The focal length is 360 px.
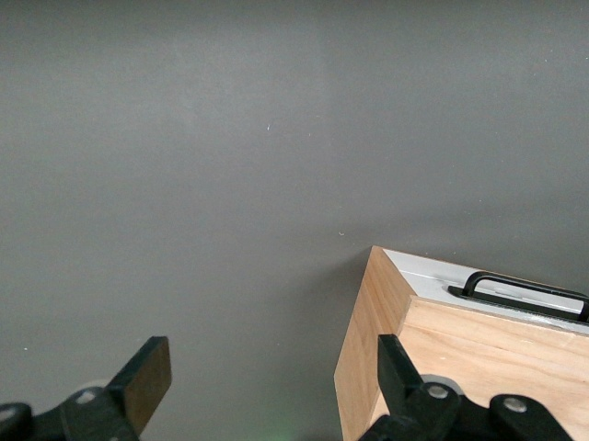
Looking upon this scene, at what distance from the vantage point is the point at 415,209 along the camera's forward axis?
0.58 metres

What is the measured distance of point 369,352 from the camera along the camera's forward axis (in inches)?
18.90

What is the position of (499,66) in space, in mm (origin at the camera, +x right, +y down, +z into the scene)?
(302, -236, 528)

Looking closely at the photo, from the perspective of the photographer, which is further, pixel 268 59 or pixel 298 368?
pixel 298 368

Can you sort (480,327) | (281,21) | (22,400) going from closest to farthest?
(480,327) → (281,21) → (22,400)

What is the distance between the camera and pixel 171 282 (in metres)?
0.61

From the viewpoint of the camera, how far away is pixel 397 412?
108 millimetres

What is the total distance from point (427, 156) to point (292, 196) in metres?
0.22

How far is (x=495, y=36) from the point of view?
0.52m

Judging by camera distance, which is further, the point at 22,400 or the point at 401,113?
the point at 22,400

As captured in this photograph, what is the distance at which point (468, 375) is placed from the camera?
0.41 meters

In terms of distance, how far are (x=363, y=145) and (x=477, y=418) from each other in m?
0.49

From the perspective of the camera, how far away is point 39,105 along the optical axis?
0.54 meters

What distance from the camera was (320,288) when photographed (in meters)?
0.61

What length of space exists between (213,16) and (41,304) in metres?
0.56

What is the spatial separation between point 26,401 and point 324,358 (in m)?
0.56

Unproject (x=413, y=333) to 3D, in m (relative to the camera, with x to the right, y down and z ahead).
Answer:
(0.129, 0.122, 0.396)

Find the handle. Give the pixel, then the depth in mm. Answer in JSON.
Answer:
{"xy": [525, 283], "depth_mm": 434}
